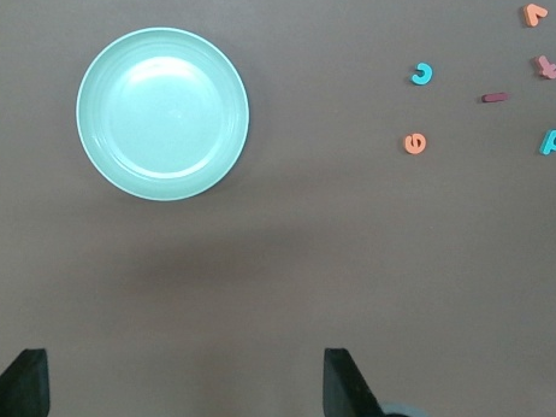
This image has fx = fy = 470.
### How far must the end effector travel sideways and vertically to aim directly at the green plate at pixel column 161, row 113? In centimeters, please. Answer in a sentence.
Move the gripper 5.5cm left and 10.9cm up.

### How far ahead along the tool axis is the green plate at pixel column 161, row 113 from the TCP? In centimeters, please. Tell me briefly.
About 40.1cm.

